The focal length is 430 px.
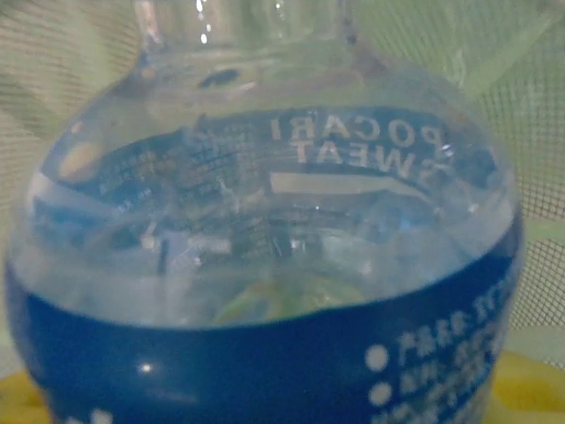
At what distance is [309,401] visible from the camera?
3.6cm

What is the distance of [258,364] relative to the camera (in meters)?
0.036

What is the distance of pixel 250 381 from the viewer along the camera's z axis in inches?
1.40

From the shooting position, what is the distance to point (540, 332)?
170 millimetres

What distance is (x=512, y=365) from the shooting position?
74 mm

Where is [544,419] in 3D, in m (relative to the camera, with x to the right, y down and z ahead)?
(0.036, 0.029, 0.059)

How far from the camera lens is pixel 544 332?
16.8 centimetres

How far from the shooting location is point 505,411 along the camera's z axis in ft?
0.201

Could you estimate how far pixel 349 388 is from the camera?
37 millimetres

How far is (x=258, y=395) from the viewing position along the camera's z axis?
35 mm
